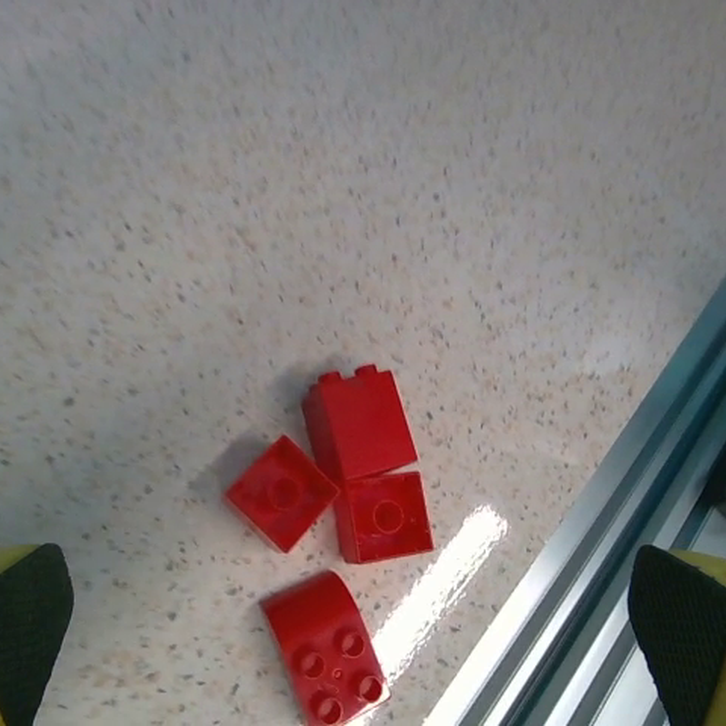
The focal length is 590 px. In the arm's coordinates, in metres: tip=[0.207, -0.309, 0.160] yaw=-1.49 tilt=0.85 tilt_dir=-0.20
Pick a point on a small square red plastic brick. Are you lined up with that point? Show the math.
Small square red plastic brick: pixel (283, 492)
Spot straight below the gripper: (233, 571)
Offset right in the image ≈ 0.014 m
Offset up in the image ≈ 0.028 m
Image right, in the arm's axes = (cos(yaw), sin(yaw)) = (cos(-1.49), sin(-1.49)) = (0.081, -0.997)
Image up, in the arm's axes = (-sin(yaw), cos(yaw)) = (0.997, 0.081)
Move = offset right × image right + offset up × image up = 0.014 × (0.081, -0.997) + 0.028 × (0.997, 0.081) = (0.029, -0.012) m
Goal = tip + move = (0.207, -0.309) + (0.029, -0.012) = (0.236, -0.321) m
Distance to move = √(0.029² + (-0.012)²) = 0.031 m
Lined up (within 0.02 m)? 0.031 ≥ 0.02, so no
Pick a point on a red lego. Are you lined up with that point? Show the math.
Red lego: pixel (316, 623)
Spot straight below the gripper: (233, 571)
Offset right in the image ≈ 0.029 m
Offset up in the image ≈ -0.017 m
Image right, in the arm's axes = (cos(yaw), sin(yaw)) = (cos(-1.49), sin(-1.49)) = (0.081, -0.997)
Image up, in the arm's axes = (-sin(yaw), cos(yaw)) = (0.997, 0.081)
Move = offset right × image right + offset up × image up = 0.029 × (0.081, -0.997) + (-0.017) × (0.997, 0.081) = (-0.015, -0.030) m
Goal = tip + move = (0.207, -0.309) + (-0.015, -0.030) = (0.192, -0.339) m
Distance to move = √((-0.015)² + (-0.030)²) = 0.034 m
Lined up (within 0.02 m)? 0.034 ≥ 0.02, so no
